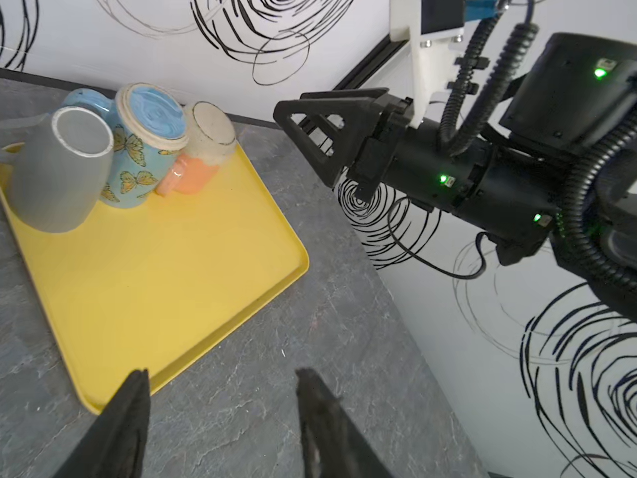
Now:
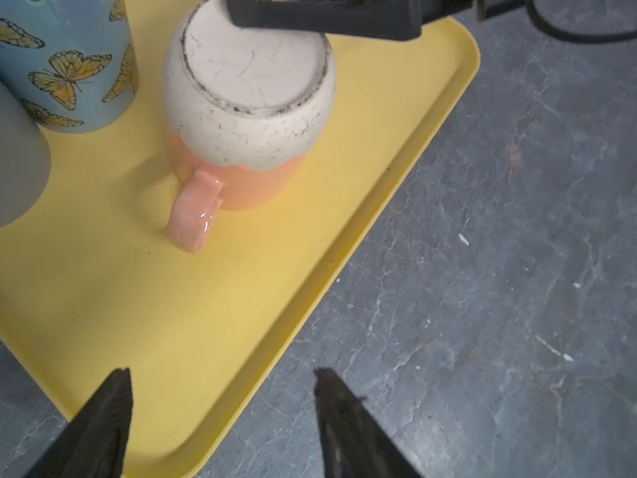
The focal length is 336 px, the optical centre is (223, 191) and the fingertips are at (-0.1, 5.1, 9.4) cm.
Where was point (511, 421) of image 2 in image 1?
[285, 459]
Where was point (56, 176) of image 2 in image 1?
[89, 221]
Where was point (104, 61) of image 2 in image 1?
[154, 182]
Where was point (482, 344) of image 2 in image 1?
[280, 411]
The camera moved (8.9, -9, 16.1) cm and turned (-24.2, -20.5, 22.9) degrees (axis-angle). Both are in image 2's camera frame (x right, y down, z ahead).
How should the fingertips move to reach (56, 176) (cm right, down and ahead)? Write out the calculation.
Match in image 1: (89, 221)
Lens distortion: small
Corrected for the turn = (89, 221) rotated by (24.2, 20.5, -22.9) degrees = (205, 106)
Parallax in x = 205 - 56 = 149 px
Pixels from centre = 205 - 223 = -18 px
Depth = (focal length * move right - pixels from centre * move ahead) / parallax = (336 * 8.9 - (-18) * 16.1) / 149 = (2990.4 - (-289.8)) / 149 = 3280.2 / 149 = 22.0 cm
Right of the camera = (x - centre x) * depth / focal length = (56 - 223) * 22.0 / 336 = -10.9 cm
Down from the camera = (y - centre y) * depth / focal length = (176 - 191) * 22.0 / 336 = -1.0 cm
Offset = (right, down, depth) - fingertips = (-10.9, -1.0, 22.0) - (-0.1, 5.1, 9.4) = (-10.8, -6.1, 12.6) cm
Would the fingertips close on that exact spot? no
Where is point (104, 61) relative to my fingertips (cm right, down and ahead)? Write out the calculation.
Match in image 1: (154, 182)
Lens distortion: small
Corrected for the turn = (154, 182) rotated by (24.2, 20.5, -22.9) degrees = (245, 39)
Parallax in x = 245 - 104 = 141 px
Pixels from centre = 245 - 223 = 22 px
Depth = (focal length * move right - pixels from centre * move ahead) / parallax = (336 * 8.9 - 22 * 16.1) / 141 = (2990.4 - 354.2) / 141 = 2636.2 / 141 = 18.7 cm
Right of the camera ≈ -6.7 cm
Down from the camera ≈ -6.8 cm
Offset = (right, down, depth) - fingertips = (-6.7, -6.8, 18.7) - (-0.1, 5.1, 9.4) = (-6.6, -11.9, 9.3) cm
Would the fingertips close on that exact spot? no
